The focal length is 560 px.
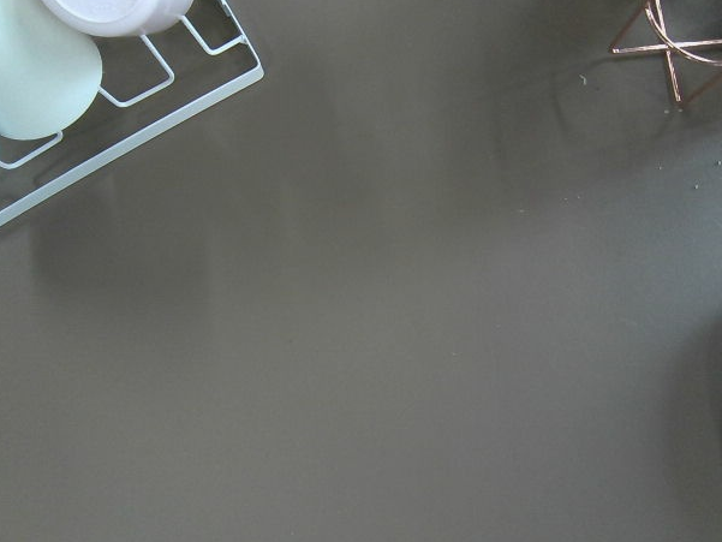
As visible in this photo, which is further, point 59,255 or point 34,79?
point 59,255

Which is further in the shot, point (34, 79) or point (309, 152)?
point (309, 152)

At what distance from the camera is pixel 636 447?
0.357 metres

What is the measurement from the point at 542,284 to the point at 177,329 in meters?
0.245

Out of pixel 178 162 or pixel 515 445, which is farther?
pixel 178 162

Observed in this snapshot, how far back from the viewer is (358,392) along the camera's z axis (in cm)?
36.4

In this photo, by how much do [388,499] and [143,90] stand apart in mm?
324

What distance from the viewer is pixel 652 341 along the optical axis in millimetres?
367

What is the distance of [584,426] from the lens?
0.359 m

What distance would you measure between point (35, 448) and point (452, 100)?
365 millimetres

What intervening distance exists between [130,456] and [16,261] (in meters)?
0.154

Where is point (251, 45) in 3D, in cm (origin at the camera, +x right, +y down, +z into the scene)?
(-7.8, -16.1, 40.0)

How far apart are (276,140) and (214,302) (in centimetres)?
12.0

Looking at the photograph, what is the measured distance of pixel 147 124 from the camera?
1.284 feet

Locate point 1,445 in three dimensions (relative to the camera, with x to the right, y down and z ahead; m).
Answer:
(-0.236, 0.114, 0.362)

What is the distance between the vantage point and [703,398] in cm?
36.1

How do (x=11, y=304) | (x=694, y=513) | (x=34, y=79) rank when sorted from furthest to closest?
(x=11, y=304)
(x=694, y=513)
(x=34, y=79)

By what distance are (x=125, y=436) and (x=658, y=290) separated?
364mm

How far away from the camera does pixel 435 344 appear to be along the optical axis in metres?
0.368

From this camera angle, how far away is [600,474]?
35.5 centimetres

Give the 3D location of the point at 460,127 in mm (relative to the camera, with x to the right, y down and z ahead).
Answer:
(69, -99, 390)

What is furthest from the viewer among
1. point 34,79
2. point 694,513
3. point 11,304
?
point 11,304

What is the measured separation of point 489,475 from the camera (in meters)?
0.356
